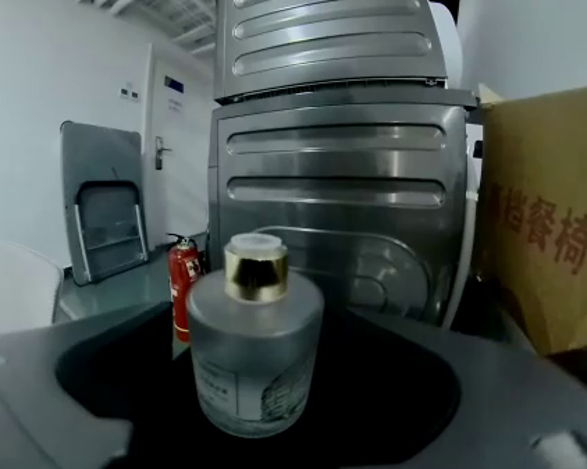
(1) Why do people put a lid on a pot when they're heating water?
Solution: A lid traps heat and steam, so the water boils faster and uses less energy.
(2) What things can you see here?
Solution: I can see a frosted bottle, a fire extinguisher, ribbed metal units, a cardboard box, a door, a folded grey item and part of a white chair.
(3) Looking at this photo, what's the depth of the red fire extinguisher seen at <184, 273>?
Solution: 28.4 inches.
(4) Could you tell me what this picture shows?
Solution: A frosted bottle with a gold neck and a white top stands in the foreground, with large ribbed grey metal units, a fire extinguisher, a folded grey item and a cardboard box behind it in a white-walled room.
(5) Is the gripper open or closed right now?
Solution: I can't tell, because the gripper's jaws aren't clearly visible in this view.
